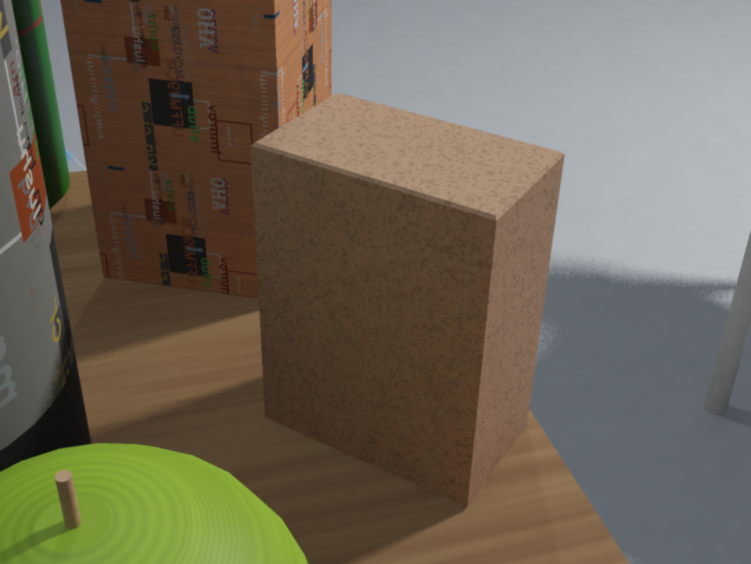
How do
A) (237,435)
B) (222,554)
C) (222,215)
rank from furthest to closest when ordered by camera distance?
(222,215) → (237,435) → (222,554)

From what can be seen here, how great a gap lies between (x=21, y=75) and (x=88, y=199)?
0.191 m

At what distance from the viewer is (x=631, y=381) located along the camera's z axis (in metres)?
1.324

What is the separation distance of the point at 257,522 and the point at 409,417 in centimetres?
8.9

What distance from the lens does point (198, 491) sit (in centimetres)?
16.8

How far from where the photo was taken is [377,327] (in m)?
0.246

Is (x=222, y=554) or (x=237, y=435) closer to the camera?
(x=222, y=554)

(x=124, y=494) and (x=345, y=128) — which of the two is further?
(x=345, y=128)

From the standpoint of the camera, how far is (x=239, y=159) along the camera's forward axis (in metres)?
0.309

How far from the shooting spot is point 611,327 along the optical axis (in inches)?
56.09

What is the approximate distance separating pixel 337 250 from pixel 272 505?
7.1 cm

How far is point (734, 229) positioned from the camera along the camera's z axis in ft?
5.457

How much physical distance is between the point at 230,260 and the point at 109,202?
0.044 meters

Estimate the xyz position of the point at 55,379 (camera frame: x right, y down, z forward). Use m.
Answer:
(-0.074, 0.023, 0.231)

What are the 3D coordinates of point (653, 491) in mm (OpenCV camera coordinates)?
(322, 242, 1157)

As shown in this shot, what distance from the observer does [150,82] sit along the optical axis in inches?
11.84

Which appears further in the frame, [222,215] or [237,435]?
[222,215]

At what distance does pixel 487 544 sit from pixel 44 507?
0.125 metres

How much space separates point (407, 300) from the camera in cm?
23.6

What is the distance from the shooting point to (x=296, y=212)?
242 mm

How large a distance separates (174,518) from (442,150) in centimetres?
11.5

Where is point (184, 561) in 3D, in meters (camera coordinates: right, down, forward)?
(-0.030, 0.043, 0.154)

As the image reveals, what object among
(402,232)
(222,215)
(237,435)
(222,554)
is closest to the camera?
(222,554)
